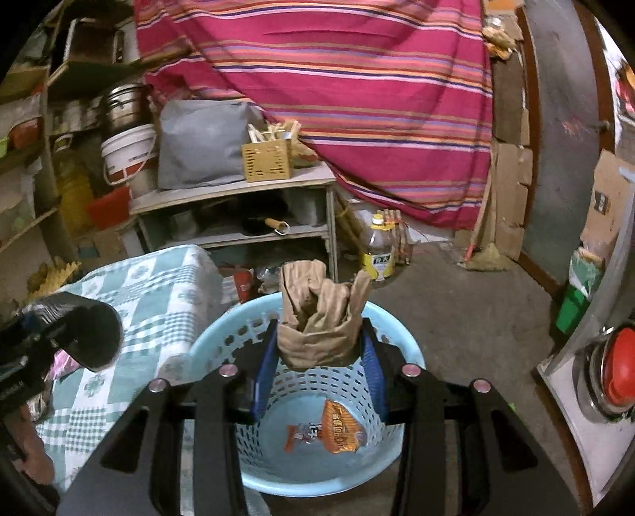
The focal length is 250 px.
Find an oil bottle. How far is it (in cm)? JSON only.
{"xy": [378, 258], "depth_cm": 106.1}
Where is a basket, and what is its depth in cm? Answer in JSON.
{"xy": [265, 160], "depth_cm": 73.0}
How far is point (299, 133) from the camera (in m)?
0.968
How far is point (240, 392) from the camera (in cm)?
6.8
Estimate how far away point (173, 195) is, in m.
0.782
